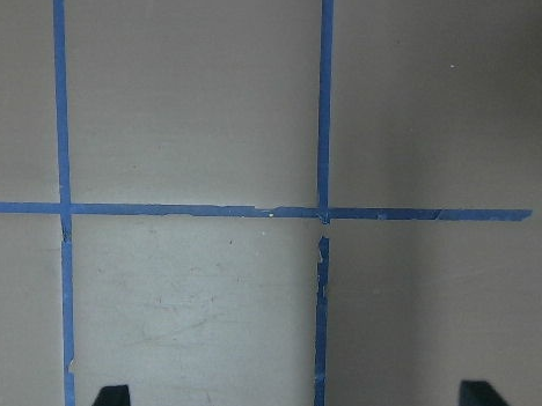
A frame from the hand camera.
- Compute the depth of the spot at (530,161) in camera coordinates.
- 19.1 in.
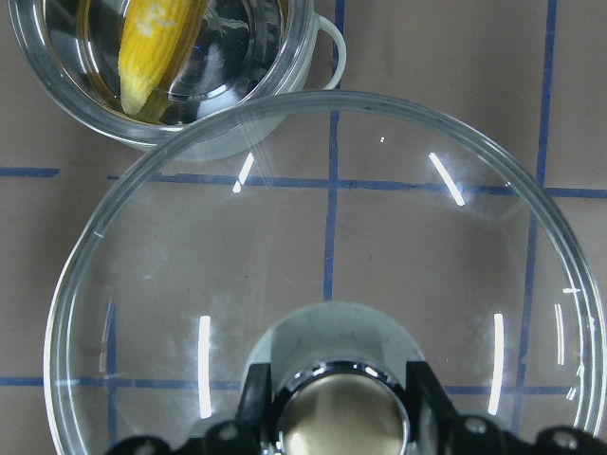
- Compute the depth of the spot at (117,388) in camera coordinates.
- 19.2 in.
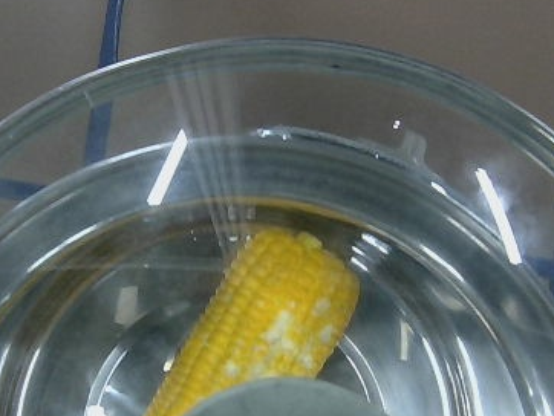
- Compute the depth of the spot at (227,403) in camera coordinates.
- 6.3 in.
